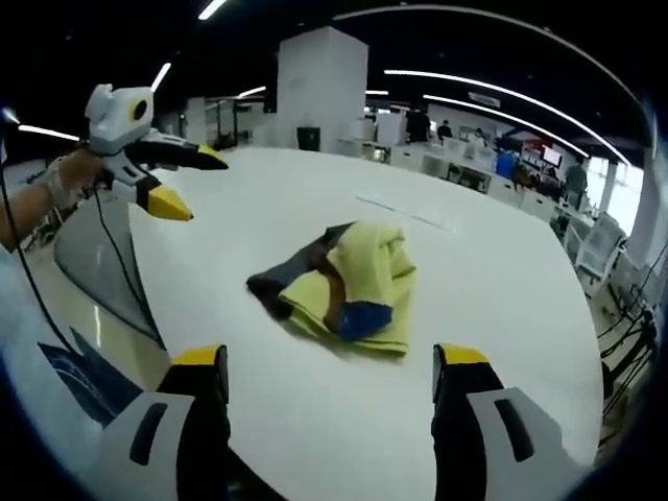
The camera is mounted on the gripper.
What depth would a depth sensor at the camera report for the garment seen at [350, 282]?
0.9 feet
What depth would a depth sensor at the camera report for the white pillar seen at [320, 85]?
8.2 feet
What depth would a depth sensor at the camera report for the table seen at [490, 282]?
1.1 feet
